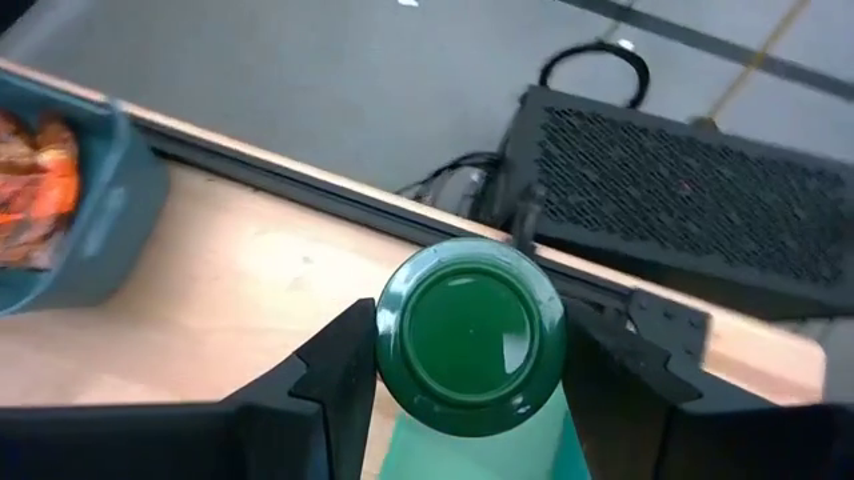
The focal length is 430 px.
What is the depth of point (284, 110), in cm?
126.6
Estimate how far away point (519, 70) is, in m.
1.357
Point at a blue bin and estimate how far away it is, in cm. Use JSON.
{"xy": [123, 172], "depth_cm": 25.7}
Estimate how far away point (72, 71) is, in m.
1.247
